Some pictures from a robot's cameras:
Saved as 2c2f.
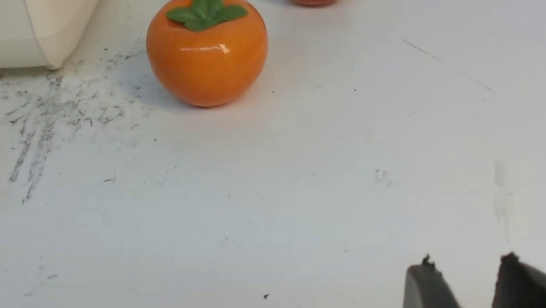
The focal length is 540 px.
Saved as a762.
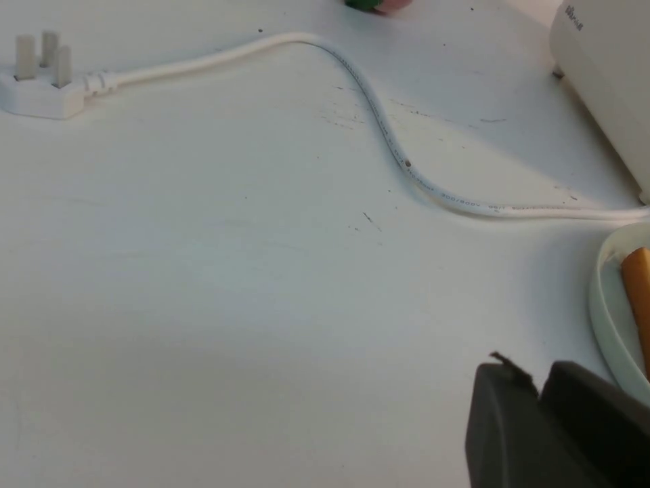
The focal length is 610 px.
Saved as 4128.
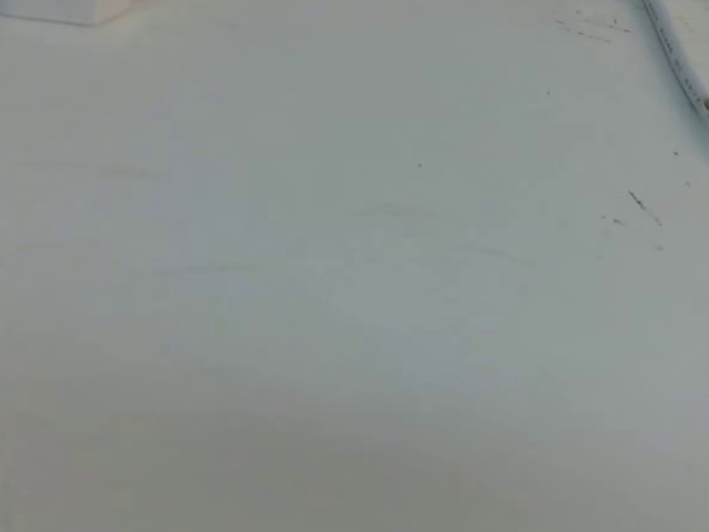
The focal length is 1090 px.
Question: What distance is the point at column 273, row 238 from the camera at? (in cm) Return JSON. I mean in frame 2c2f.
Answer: {"result_cm": 28.4}

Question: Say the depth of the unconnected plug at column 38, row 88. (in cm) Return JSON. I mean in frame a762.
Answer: {"result_cm": 28.5}

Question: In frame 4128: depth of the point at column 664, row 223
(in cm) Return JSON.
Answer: {"result_cm": 30.8}

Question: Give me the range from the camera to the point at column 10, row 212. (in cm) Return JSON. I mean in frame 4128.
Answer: {"result_cm": 26.0}

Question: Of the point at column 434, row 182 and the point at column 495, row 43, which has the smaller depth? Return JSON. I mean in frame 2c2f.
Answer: {"result": "point at column 434, row 182"}

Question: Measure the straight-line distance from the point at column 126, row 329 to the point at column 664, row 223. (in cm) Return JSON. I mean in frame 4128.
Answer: {"result_cm": 15.4}

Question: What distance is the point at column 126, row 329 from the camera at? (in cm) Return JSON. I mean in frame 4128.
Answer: {"result_cm": 24.5}

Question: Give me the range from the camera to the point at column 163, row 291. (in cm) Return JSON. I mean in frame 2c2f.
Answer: {"result_cm": 26.0}

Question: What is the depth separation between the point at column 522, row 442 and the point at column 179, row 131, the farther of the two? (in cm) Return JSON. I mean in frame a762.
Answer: {"result_cm": 22.7}

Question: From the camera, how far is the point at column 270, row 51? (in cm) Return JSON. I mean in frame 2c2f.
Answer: {"result_cm": 42.7}

